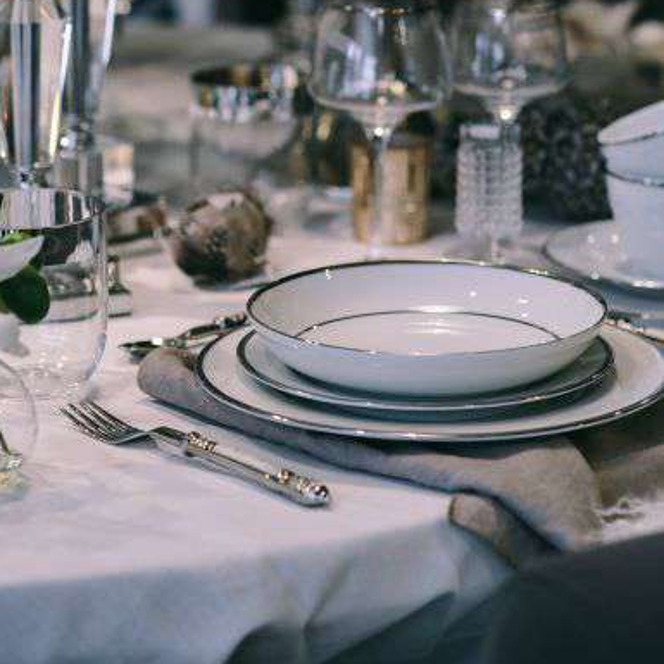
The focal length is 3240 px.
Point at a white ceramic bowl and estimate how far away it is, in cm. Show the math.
Location: (426, 326)
Edge pixels: (250, 319), (599, 326)
Size in pixels = √((599 - 250)² + (326 - 319)²) = 349 px
Real size ≈ 21.2 cm
Depth = focal length × real size / size in pixels = 3240 × 21.2 / 349 = 196.8 cm
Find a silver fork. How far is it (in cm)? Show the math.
Location: (197, 452)
Edge pixels: (62, 407), (328, 497)
Size in pixels = √((328 - 62)² + (497 - 407)²) = 281 px
Real size ≈ 16.1 cm
Depth = focal length × real size / size in pixels = 3240 × 16.1 / 281 = 185.6 cm
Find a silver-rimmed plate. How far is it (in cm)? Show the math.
Location: (433, 406)
Edge pixels: (244, 368), (599, 385)
Size in pixels = √((599 - 244)² + (385 - 368)²) = 355 px
Real size ≈ 20.6 cm
Depth = focal length × real size / size in pixels = 3240 × 20.6 / 355 = 188.0 cm
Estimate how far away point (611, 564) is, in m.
1.588
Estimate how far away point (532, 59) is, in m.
2.222
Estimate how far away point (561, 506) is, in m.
1.795
